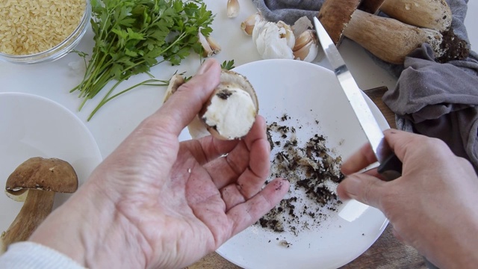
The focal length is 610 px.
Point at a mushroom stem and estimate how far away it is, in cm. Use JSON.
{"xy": [389, 36], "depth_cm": 58.6}
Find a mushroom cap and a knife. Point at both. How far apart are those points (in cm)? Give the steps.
Mushroom cap: at (42, 176), depth ≈ 50.5 cm
Knife: at (360, 108), depth ≈ 47.8 cm
Offset in the image plane ≈ 26.4 cm
Depth offset = 50.5 - 47.8 = 2.7 cm
Total distance = sqrt(offset in the image plane^2 + depth offset^2) = sqrt(26.4^2 + 2.7^2) = 26.5 cm
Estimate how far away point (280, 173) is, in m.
0.559
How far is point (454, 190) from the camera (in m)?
0.416
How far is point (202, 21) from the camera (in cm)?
59.2
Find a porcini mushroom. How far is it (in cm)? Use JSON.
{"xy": [223, 107], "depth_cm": 44.6}
